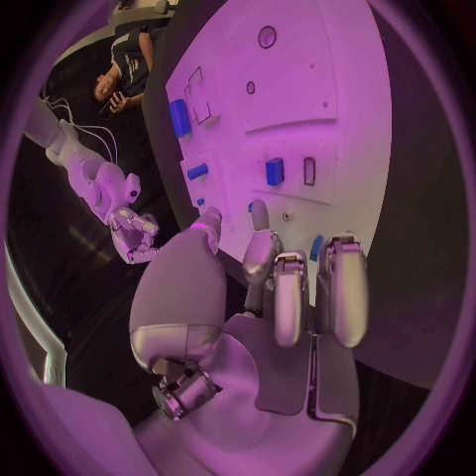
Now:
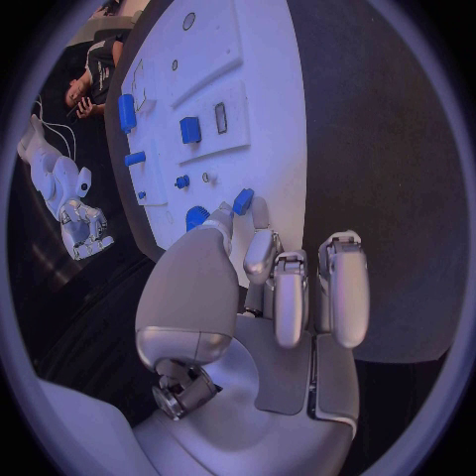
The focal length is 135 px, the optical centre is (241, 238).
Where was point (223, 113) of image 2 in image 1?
[313, 168]
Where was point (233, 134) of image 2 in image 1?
[319, 190]
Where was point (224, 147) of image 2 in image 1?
[309, 198]
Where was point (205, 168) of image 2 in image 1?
[284, 205]
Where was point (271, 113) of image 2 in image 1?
[356, 183]
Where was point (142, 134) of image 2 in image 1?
[200, 143]
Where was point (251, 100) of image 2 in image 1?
[340, 164]
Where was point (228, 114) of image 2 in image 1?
[318, 171]
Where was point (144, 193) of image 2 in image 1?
[202, 200]
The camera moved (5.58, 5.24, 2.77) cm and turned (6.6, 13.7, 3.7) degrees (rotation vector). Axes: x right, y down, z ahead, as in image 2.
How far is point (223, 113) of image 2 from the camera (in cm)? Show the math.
Match in image 1: (313, 168)
Lens distortion: too large to triangulate
Depth by eye ≈ 10.9 cm
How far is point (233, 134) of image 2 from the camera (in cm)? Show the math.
Match in image 1: (319, 190)
Lens distortion: too large to triangulate
Depth by eye ≈ 11.5 cm
